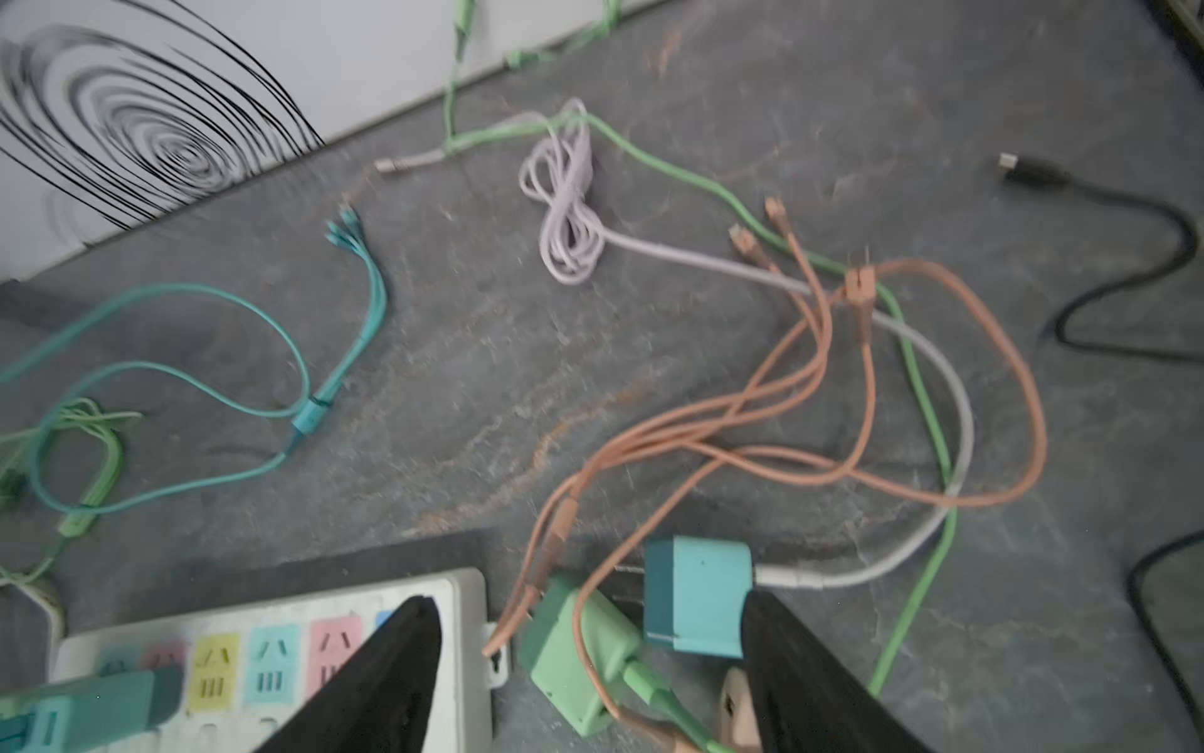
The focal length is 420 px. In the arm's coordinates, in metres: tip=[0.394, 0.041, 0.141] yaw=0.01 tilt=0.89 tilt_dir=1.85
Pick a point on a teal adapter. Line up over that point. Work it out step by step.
Teal adapter: at (696, 571)
Where the gripper would land: (654, 584)
Gap right in the picture ~ 0.018 m
Gap up in the picture ~ 0.005 m
Picture right, in the arm's axes = (cos(yaw), sin(yaw)) = (cos(0.01), sin(0.01)) = (1.000, 0.010)
Picture up, in the arm's axes = (-sin(yaw), cos(yaw)) = (-0.010, 1.000)
Move = gap right * picture right + gap up * picture up = 0.018 * (1.000, 0.010) + 0.005 * (-0.010, 1.000) = (0.018, 0.005) m
Goal = tip + move = (0.394, 0.041) + (0.018, 0.005) = (0.412, 0.046) m
Distance to move = sqrt(0.018**2 + 0.005**2) = 0.019 m
Lined up already (within 0.02 m)? 0.019 < 0.02, so yes
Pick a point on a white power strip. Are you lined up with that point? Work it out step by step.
White power strip: at (257, 654)
Where the gripper would land: (654, 584)
Gap right in the picture ~ -0.218 m
Gap up in the picture ~ -0.036 m
Picture right, in the arm's axes = (cos(yaw), sin(yaw)) = (cos(0.01), sin(0.01)) = (1.000, 0.010)
Picture up, in the arm's axes = (-sin(yaw), cos(yaw)) = (-0.010, 1.000)
Move = gap right * picture right + gap up * picture up = -0.218 * (1.000, 0.010) + (-0.036) * (-0.010, 1.000) = (-0.218, -0.038) m
Goal = tip + move = (0.394, 0.041) + (-0.218, -0.038) = (0.176, 0.003) m
Distance to move = sqrt((-0.218)**2 + (-0.038)**2) = 0.221 m
Lined up (within 0.02 m)? 0.221 >= 0.02, so no
